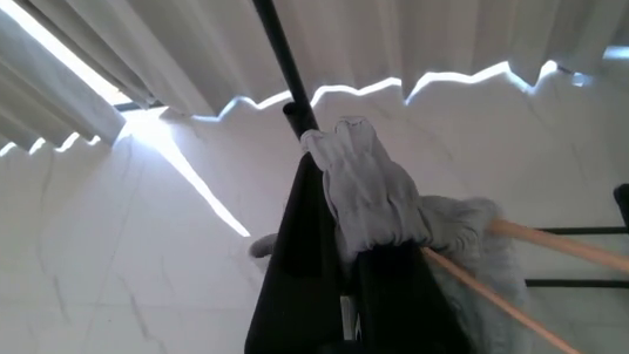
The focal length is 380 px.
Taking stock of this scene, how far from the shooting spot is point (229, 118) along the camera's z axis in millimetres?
1595

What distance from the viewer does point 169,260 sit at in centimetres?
135.0

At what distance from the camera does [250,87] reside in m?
1.552

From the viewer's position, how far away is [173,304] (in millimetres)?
1265

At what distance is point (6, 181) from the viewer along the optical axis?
1748mm

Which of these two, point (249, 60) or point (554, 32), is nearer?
point (554, 32)

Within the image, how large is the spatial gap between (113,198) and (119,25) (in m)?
0.694

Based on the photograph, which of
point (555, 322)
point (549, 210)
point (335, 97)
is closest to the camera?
point (555, 322)

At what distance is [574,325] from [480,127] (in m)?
0.637

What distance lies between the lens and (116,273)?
137.4 cm

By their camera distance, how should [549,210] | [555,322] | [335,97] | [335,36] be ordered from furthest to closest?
[335,97] > [335,36] > [549,210] > [555,322]

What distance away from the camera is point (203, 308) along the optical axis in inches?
48.56

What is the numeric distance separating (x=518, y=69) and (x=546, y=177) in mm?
401

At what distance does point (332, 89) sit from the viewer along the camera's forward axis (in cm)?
152.7

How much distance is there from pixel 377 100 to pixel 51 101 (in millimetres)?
1292

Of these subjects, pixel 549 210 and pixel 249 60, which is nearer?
pixel 549 210

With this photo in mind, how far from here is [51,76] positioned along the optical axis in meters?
1.415

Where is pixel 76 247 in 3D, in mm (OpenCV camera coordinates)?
(-945, 283, 1474)

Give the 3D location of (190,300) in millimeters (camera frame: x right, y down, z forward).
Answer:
(-412, 412, 1257)

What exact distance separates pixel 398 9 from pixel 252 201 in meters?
0.799

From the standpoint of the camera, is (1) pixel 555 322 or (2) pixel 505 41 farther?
(2) pixel 505 41

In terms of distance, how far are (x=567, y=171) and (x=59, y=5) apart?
1.694m

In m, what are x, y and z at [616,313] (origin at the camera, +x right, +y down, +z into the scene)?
(0.741, 0.336, 0.967)
